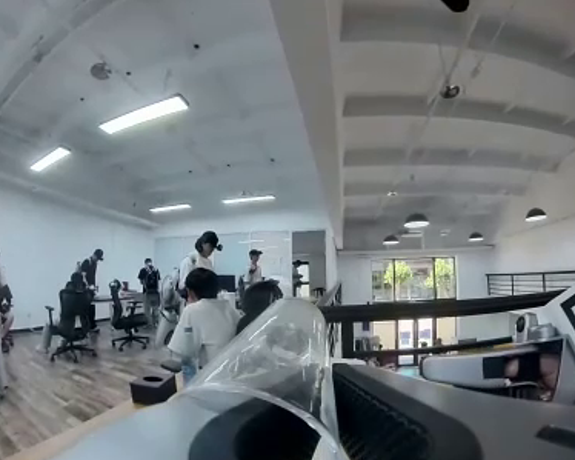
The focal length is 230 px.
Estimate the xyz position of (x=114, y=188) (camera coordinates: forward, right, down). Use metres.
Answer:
(4.962, -4.035, -1.017)

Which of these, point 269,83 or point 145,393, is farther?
point 269,83

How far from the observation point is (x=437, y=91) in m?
2.744

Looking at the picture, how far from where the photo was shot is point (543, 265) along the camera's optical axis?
12.189ft

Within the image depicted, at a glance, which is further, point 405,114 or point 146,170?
point 146,170

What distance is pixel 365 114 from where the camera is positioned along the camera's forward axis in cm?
323.3

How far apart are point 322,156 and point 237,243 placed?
4149mm

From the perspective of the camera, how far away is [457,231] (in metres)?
5.226

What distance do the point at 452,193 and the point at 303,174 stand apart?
368.0 cm

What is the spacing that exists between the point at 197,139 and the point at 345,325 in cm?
422.3

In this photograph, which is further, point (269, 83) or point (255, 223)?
point (255, 223)

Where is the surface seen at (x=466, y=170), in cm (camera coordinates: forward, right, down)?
(426.2, 393.7, -145.4)

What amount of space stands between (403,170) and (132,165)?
588.3 cm

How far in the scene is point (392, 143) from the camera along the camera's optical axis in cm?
417.7

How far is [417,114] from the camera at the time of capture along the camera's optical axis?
305.8 centimetres

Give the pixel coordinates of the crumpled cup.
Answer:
(272,350)

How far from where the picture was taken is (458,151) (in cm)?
406.3

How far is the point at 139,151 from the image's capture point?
4.277m
